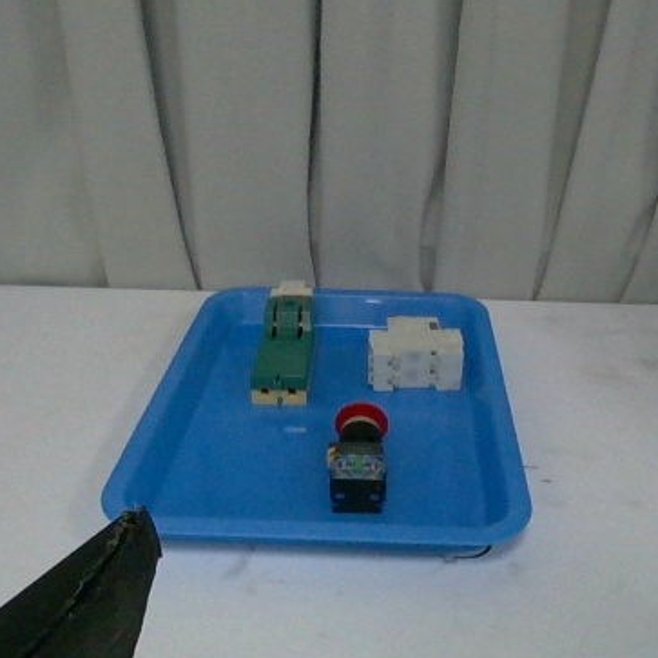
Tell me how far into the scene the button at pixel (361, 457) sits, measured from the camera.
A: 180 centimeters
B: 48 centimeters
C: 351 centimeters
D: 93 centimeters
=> B: 48 centimeters
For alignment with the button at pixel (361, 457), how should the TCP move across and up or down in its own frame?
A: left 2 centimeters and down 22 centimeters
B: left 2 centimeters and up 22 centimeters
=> A: left 2 centimeters and down 22 centimeters
